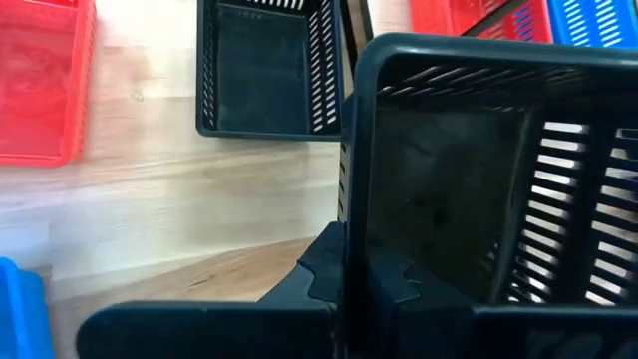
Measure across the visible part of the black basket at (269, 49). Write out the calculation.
Actual size ~ 11.3 cm
Edges: (197, 70), (341, 70)
Size in the image = 341 - 197 = 144 px
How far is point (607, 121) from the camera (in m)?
0.13
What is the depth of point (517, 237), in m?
0.16
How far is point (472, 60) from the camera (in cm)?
7.6
